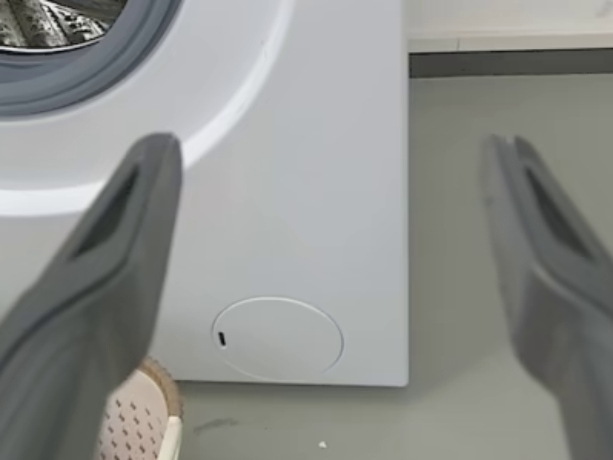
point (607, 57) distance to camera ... 109 centimeters
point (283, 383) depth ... 75 centimeters
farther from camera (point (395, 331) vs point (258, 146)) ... Point (395, 331)
